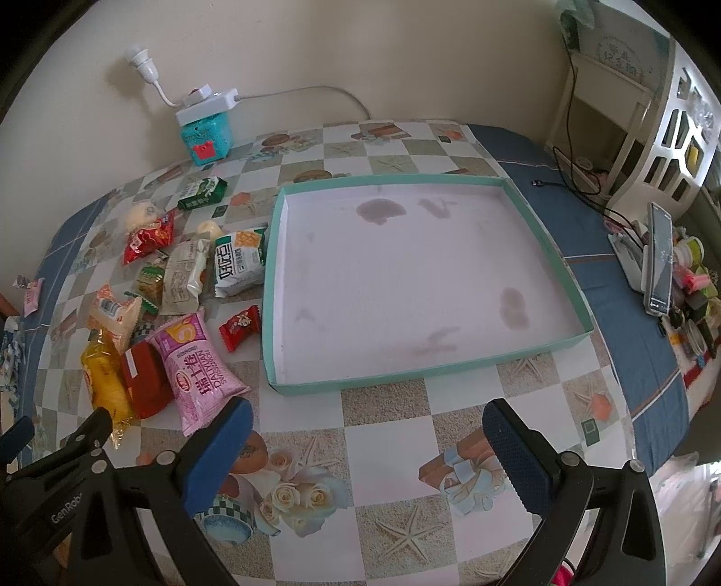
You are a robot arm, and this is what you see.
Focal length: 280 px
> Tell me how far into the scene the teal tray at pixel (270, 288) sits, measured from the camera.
about 22.1 centimeters
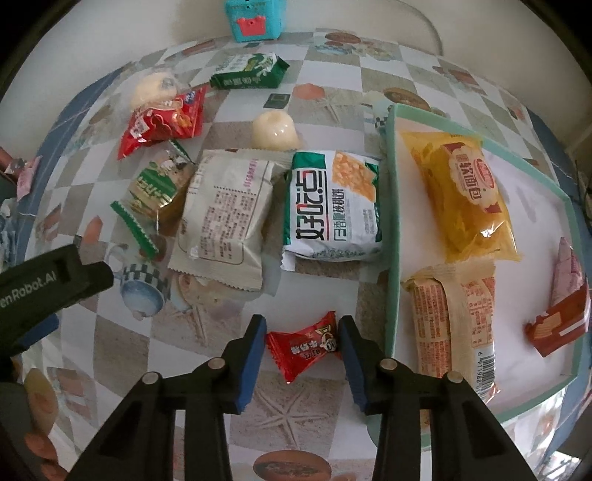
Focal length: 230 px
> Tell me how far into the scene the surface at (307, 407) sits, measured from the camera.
about 11.7 centimeters
